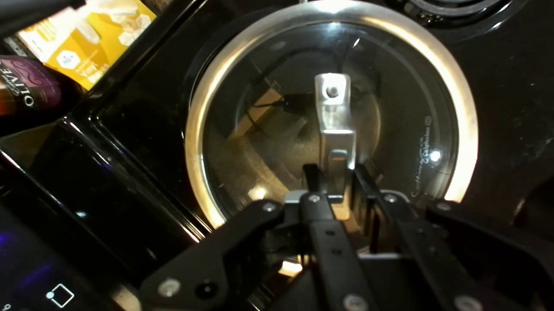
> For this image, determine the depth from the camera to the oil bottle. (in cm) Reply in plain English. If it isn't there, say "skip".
The camera is 32.5 cm from the oil bottle.
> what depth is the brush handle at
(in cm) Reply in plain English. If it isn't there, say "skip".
skip
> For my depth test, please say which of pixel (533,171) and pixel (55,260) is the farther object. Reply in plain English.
Probably pixel (533,171).
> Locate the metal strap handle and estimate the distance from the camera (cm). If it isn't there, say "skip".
(333,114), 16.1 cm
